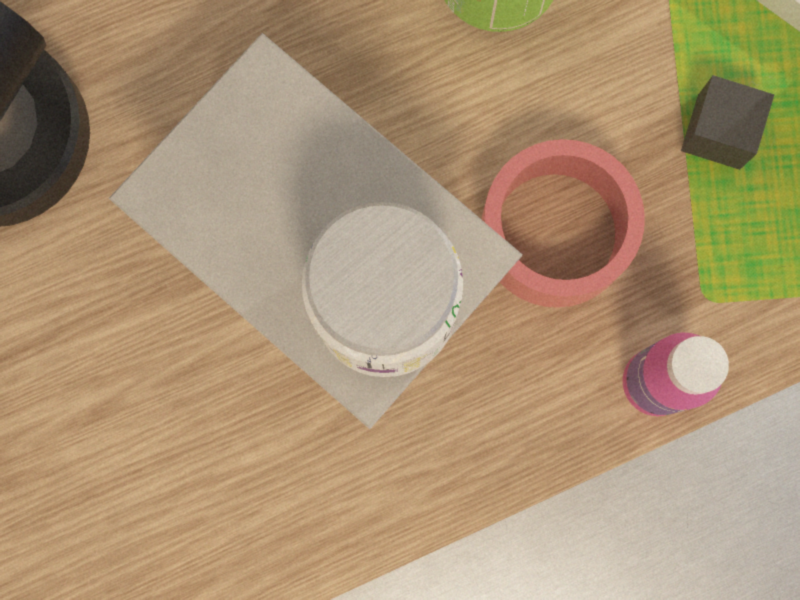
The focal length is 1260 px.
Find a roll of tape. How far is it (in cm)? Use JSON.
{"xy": [604, 183], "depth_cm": 77.6}
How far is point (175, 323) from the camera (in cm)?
79.1
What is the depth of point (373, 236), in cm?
54.8
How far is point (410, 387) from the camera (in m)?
0.784
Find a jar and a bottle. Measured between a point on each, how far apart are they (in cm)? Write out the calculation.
Jar: at (383, 288), depth ~ 54.4 cm
Bottle: at (675, 374), depth ~ 66.7 cm
Offset in the image plane ~ 15.9 cm
Depth offset = 66.7 - 54.4 = 12.3 cm
Distance = sqrt(offset in the image plane**2 + depth offset**2) = sqrt(15.9**2 + 12.3**2) = 20.1 cm
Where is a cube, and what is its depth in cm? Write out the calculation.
Location: (727, 122)
Opposite edges: (715, 161), (739, 84)
Span in pixels = sqrt((739 - 715)**2 + (161 - 84)**2) = 81 px
Actual span ~ 5.1 cm
Distance = focal length * actual span / span in pixels = 1260 * 5.1 / 81 = 79.3 cm
